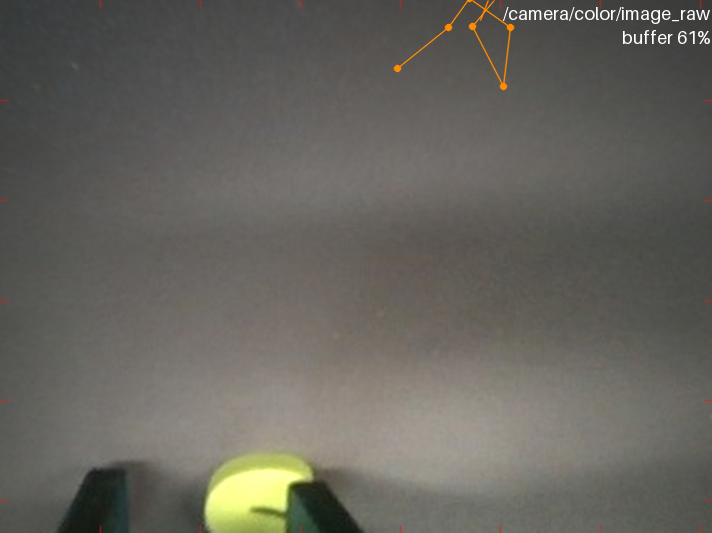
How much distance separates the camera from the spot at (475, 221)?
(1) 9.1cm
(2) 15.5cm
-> 2
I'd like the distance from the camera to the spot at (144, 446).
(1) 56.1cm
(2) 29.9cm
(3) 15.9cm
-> 3
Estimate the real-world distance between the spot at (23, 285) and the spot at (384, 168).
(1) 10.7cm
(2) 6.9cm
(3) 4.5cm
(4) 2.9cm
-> 2
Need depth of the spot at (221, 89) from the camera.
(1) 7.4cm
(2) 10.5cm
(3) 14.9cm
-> 3
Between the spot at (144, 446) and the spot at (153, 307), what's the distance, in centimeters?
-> 2.7cm
